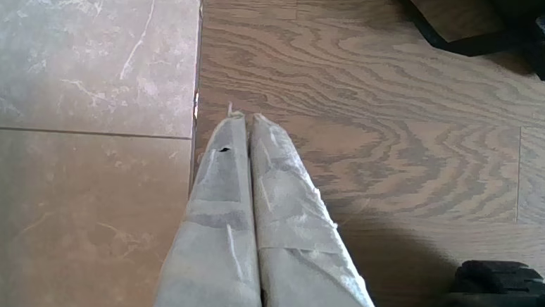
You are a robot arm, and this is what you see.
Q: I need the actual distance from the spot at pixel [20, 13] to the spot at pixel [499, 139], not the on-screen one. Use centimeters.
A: 66.5 cm.
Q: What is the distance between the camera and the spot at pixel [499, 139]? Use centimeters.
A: 64.1 cm.
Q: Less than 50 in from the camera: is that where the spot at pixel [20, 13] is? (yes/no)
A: Yes.
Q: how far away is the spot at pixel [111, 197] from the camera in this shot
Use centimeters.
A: 57.4 cm.
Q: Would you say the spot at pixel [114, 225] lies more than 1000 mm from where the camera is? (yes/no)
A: No.
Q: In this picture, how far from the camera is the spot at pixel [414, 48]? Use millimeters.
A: 631 mm.
